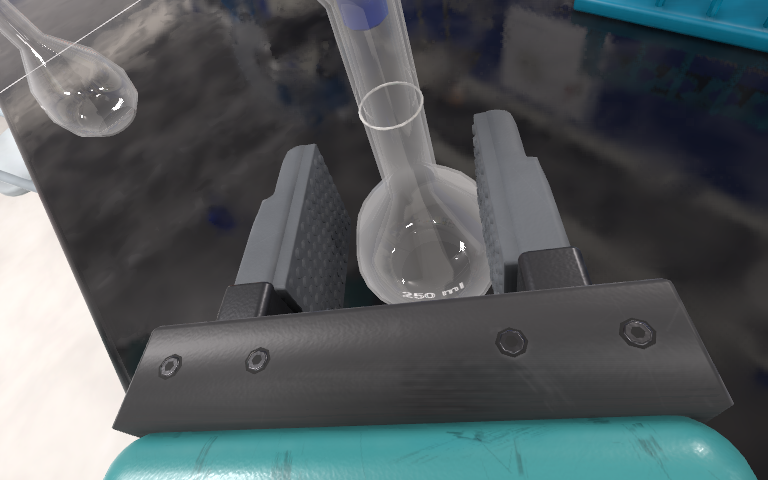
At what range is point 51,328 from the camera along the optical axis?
145.3 cm

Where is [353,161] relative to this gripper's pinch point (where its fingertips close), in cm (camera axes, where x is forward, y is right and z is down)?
(15.7, -2.9, -3.6)

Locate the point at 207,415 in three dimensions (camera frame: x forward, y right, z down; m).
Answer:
(0.065, -0.029, 0.029)

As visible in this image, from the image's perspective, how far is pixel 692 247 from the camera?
0.666ft

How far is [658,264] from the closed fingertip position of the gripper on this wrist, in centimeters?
15.8

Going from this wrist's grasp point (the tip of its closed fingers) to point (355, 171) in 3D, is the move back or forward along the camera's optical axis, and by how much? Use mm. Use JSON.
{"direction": "forward", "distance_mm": 152}

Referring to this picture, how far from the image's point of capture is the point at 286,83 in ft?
1.152

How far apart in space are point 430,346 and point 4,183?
5.092 feet

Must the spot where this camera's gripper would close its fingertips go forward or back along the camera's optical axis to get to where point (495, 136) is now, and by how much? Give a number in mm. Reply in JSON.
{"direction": "back", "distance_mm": 28}

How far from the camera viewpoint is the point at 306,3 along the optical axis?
411 millimetres

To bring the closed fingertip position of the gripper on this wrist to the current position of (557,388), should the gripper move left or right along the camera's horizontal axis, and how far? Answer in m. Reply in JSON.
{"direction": "right", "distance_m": 0.018}

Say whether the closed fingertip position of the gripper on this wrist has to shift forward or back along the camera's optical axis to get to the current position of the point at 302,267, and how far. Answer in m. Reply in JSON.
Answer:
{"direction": "back", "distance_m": 0.031}

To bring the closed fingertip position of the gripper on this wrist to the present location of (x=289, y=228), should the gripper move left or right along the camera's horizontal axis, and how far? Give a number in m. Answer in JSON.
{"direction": "left", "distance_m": 0.030}

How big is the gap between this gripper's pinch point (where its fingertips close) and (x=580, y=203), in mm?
147

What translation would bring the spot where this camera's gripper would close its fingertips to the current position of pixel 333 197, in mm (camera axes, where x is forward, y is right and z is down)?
(0, -23, 7)

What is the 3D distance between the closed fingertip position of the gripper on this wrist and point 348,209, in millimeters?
140

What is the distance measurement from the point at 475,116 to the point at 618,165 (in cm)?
17.2

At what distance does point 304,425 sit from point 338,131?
26.9 centimetres

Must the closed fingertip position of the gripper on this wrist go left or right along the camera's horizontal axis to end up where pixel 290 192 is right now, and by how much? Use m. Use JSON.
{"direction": "left", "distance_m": 0.032}

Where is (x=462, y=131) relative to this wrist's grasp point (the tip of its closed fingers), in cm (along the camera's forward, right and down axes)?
(14.7, 4.9, -5.5)
